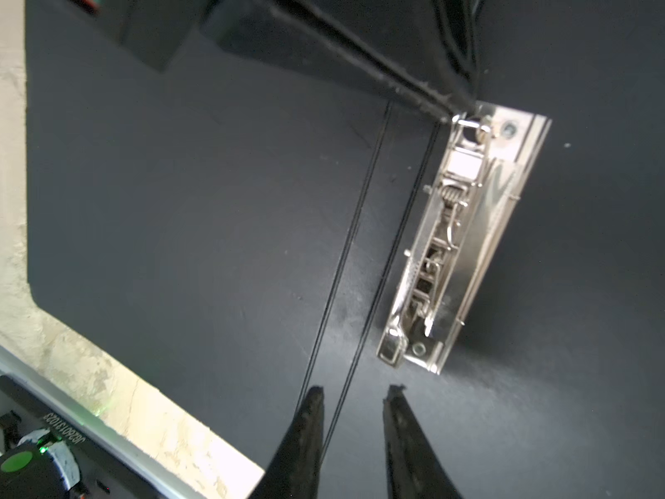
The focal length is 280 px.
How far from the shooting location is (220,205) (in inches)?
5.98

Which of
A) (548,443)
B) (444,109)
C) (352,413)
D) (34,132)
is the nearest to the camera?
(444,109)

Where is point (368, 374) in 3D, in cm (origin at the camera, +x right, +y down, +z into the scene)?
(1.9, 5.8, 14.0)

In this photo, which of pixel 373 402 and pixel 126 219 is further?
pixel 126 219

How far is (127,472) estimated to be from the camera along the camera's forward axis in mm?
232

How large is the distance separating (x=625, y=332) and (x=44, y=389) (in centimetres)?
40.6

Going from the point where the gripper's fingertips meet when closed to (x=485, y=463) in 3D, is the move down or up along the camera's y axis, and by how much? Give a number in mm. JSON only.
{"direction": "down", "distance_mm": 43}

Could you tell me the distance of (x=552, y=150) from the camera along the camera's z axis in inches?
3.67

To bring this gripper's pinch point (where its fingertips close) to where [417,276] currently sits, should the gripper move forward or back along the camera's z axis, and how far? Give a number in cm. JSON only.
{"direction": "forward", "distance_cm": 2.2}

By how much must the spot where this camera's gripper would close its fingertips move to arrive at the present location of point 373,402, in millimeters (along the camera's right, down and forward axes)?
(14, 23, 47)

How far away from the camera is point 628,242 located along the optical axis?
0.292ft

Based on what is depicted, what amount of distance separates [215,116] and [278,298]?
91 mm

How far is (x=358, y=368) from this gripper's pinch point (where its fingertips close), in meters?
0.047

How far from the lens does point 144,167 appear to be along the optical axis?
0.551 feet

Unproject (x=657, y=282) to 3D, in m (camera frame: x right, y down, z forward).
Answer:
(0.112, 0.011, 0.088)

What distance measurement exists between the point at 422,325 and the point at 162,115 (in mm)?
166

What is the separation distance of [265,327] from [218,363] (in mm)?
45

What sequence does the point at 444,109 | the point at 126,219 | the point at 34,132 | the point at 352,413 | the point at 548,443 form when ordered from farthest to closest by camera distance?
the point at 34,132, the point at 126,219, the point at 352,413, the point at 548,443, the point at 444,109

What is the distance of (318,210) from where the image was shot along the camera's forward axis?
0.132 m

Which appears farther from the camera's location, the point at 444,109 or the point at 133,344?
the point at 133,344

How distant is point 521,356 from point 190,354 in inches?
7.22

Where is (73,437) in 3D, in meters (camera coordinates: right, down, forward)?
(-0.210, 0.144, 0.249)

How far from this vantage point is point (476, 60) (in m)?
0.096

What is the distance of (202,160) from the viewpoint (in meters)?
0.151

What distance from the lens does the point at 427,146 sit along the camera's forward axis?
0.364ft

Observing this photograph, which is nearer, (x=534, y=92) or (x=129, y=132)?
(x=534, y=92)

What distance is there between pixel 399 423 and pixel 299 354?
85 millimetres
